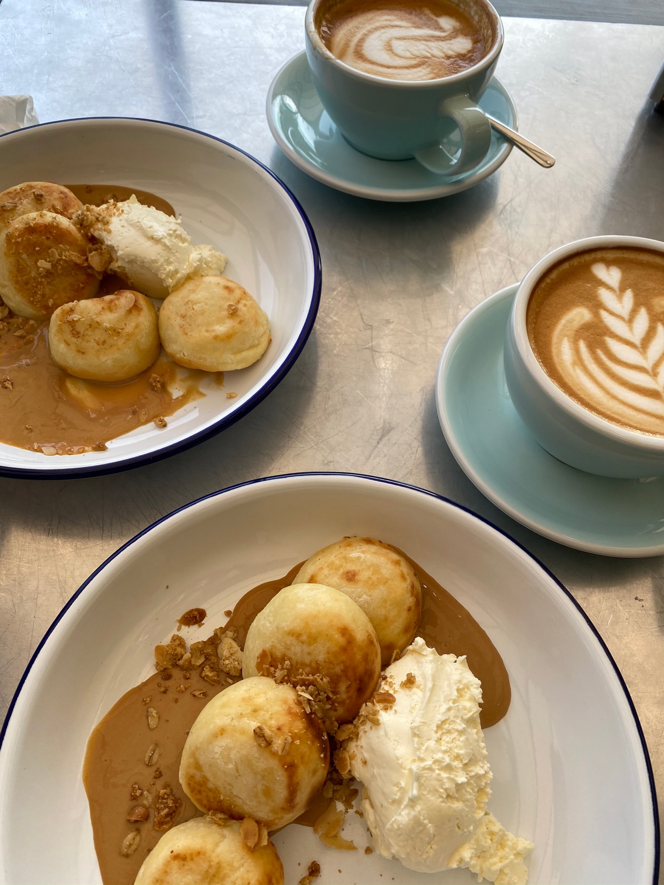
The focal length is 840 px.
- Compute the norm of the vector from point (658, 738) to the scoop of cream at (150, 246).
- ~0.330 meters
- Would you say the metal teaspoon at (522, 143) is behind the golden-browned dumpling at (254, 754), depth-wise, from the camera's view? (Y/N)
- Y
- Need the farther of the scoop of cream at (150, 246) and point (564, 714) from the camera.
- the scoop of cream at (150, 246)
- How far are the light blue saucer at (357, 167) and the golden-browned dumpling at (254, 754) from each other?
- ~0.323 meters
- between the light blue saucer at (357, 167) and point (657, 410) which is further from camera
- the light blue saucer at (357, 167)
- What is the distance between the camera and point (127, 523)?
- ~0.395 meters
